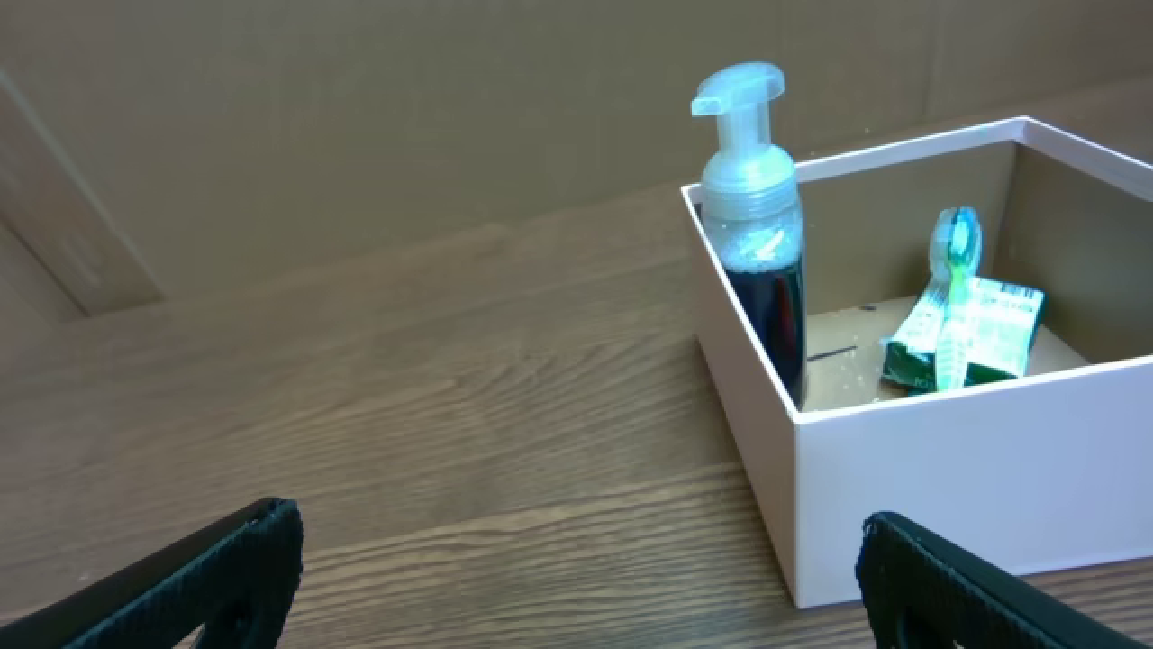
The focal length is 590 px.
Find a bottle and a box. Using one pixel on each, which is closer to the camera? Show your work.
Bottle: at (750, 206), depth ≈ 25.6 cm
Box: at (1011, 460), depth ≈ 17.9 cm
Comparison: 17.9 < 25.6
Answer: box
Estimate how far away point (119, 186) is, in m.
0.547
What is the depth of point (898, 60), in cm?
54.9
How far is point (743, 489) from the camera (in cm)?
27.4
